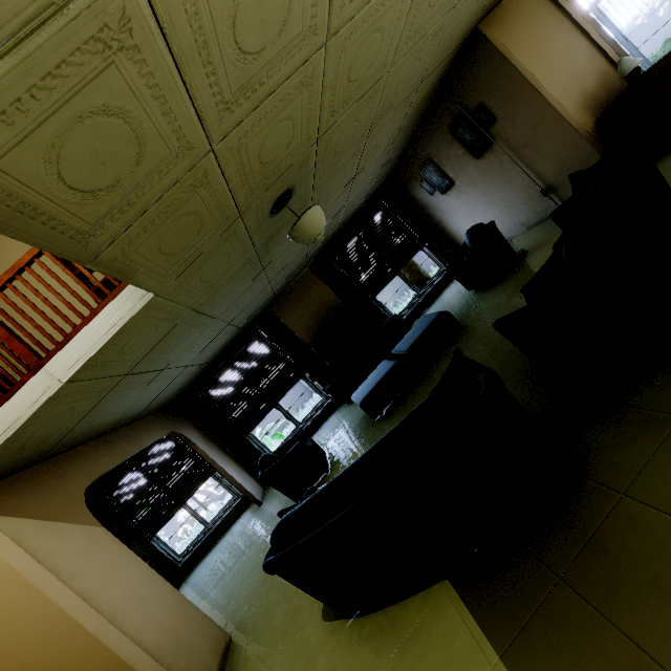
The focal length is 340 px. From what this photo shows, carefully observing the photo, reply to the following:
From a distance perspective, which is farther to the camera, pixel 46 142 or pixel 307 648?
pixel 307 648

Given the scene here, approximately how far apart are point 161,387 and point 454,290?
19.8ft

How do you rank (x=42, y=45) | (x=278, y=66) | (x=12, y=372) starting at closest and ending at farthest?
(x=42, y=45)
(x=278, y=66)
(x=12, y=372)

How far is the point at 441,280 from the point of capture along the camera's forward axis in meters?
8.30

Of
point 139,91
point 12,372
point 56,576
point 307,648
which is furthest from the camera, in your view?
point 12,372

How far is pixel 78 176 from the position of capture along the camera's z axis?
143 centimetres

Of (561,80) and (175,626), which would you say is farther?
(561,80)

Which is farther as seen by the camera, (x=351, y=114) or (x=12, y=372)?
(x=12, y=372)

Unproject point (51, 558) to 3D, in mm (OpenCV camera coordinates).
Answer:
(-2458, 1931, 2908)

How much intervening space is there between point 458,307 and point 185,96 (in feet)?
18.0

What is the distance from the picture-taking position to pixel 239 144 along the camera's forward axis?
218 cm

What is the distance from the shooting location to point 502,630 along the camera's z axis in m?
1.59

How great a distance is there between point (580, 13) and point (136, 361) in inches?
281

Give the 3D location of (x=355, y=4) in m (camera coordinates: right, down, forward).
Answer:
(0.13, -2.03, 2.06)

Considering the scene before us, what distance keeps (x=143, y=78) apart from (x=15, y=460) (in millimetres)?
3520

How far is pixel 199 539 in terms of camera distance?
7391mm

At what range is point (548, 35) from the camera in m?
4.42

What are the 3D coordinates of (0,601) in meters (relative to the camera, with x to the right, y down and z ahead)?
(-2.57, 2.04, 2.57)

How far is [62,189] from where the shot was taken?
1.42 m

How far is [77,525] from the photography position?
334 centimetres

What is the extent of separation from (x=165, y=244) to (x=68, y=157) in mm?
1042

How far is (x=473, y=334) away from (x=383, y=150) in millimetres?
3251

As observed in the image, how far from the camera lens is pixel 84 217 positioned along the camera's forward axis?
162 centimetres
